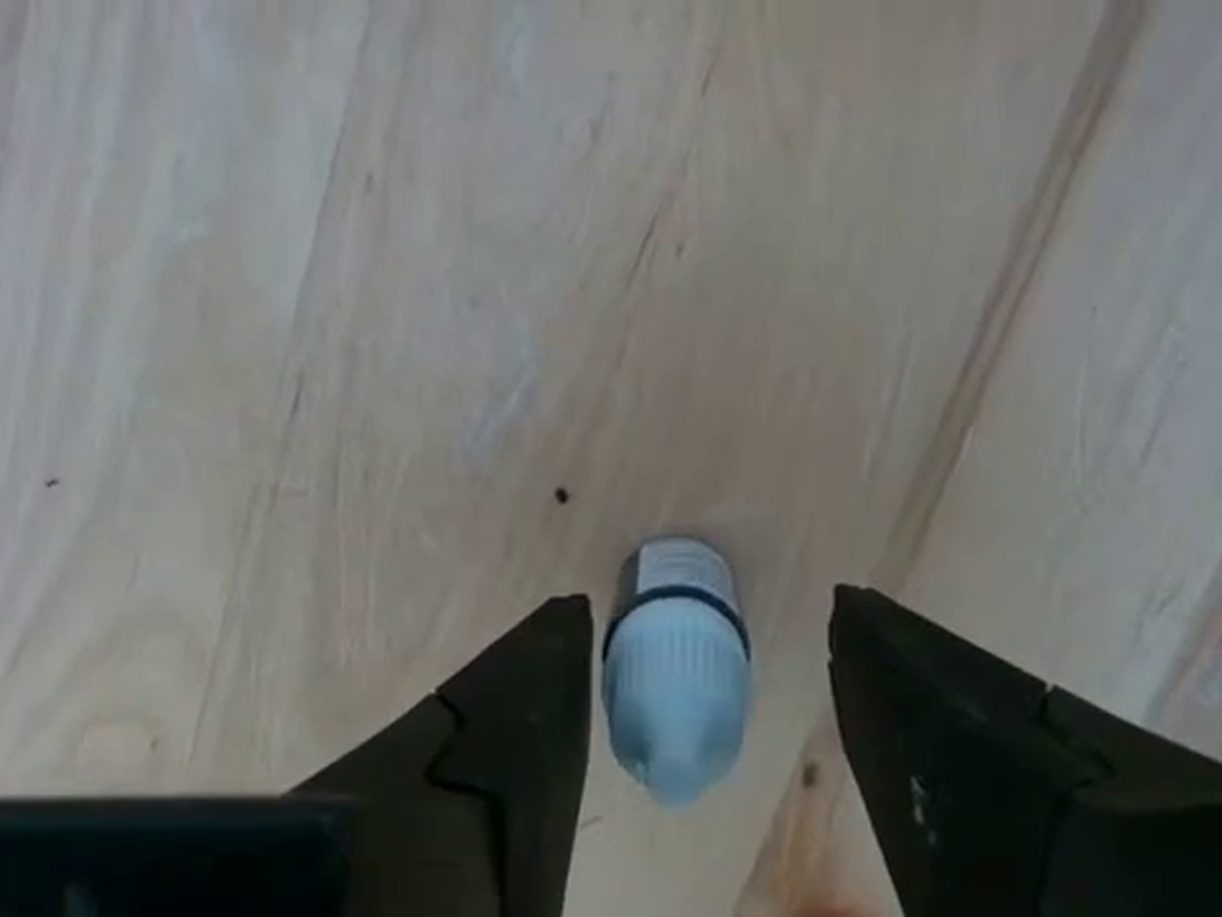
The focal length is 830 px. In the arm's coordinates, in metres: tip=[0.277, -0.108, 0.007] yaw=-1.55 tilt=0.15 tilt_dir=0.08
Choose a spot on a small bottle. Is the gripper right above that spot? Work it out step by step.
Small bottle: at (675, 638)
Spot straight below the gripper: (704, 611)
Offset right in the picture: about -0.004 m
Offset up in the picture: about 0.001 m
Picture right, in the arm's axes = (cos(yaw), sin(yaw)) = (cos(-1.55), sin(-1.55)) = (0.021, -1.000)
Picture up, in the arm's axes = (-sin(yaw), cos(yaw)) = (1.000, 0.021)
Move = offset right * picture right + offset up * picture up = -0.004 * (0.021, -1.000) + 0.001 * (1.000, 0.021) = (0.001, 0.004) m
Target = tip + move = (0.277, -0.108) + (0.001, 0.004) = (0.278, -0.104) m
Distance to move = sqrt(0.001^2 + 0.004^2) = 0.004 m
Lined up (within 0.02 m)? 0.004 < 0.02, so yes
